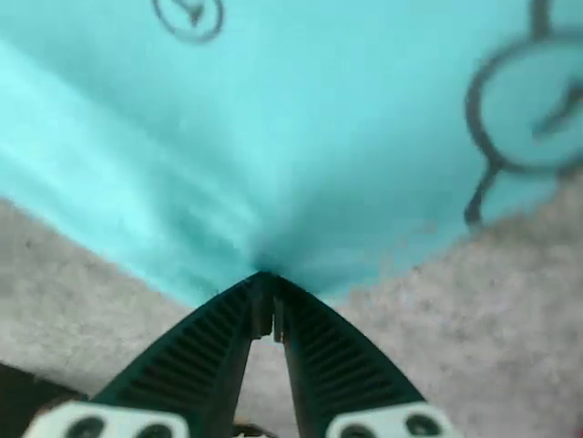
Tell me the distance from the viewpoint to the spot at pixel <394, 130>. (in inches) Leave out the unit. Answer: 4.5
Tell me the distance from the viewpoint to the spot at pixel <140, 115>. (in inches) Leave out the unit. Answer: 4.7
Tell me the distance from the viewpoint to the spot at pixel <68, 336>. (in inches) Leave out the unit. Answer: 8.1
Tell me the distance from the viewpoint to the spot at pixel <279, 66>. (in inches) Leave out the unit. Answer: 4.2
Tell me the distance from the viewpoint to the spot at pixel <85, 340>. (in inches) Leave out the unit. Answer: 8.2
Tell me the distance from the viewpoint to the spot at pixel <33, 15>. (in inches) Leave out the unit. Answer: 4.0
